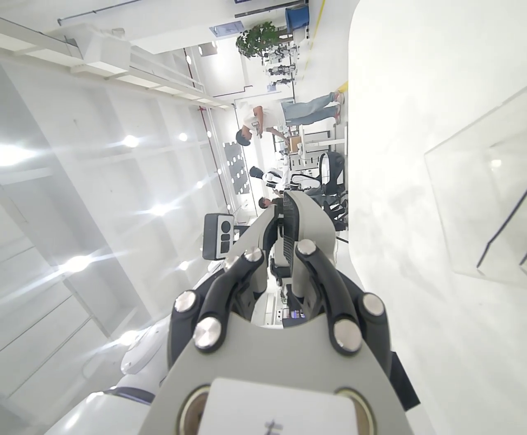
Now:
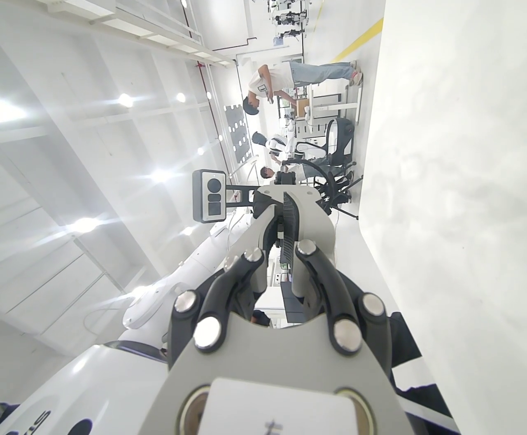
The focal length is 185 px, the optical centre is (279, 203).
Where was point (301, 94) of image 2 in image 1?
[294, 131]
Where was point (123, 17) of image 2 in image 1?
[135, 73]
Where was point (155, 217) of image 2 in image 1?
[151, 252]
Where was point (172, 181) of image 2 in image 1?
[170, 214]
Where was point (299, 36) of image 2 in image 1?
[289, 83]
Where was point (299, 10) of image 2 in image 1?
[289, 64]
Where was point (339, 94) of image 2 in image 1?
[328, 131]
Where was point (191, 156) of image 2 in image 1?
[190, 189]
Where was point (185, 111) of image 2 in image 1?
[186, 148]
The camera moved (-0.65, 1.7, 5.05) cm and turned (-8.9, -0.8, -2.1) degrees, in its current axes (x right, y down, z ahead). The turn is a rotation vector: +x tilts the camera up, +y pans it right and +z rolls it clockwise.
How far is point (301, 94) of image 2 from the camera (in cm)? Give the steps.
In image 1: (294, 131)
Lens distortion: small
With the camera's turn undone = (294, 131) rotated by (8.9, 0.8, 2.1) degrees = (301, 96)
Disparity in y = 96 − 94 = 2 px, too small to triangulate
Estimated depth ≈ 374.2 cm
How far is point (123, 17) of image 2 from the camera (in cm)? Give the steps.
In image 1: (135, 73)
Lens distortion: small
With the camera's turn undone = (135, 73) rotated by (8.9, 0.8, 2.1) degrees = (126, 20)
Disparity in x = 126 − 123 = 3 px, too small to triangulate
Estimated depth ≈ 312.9 cm
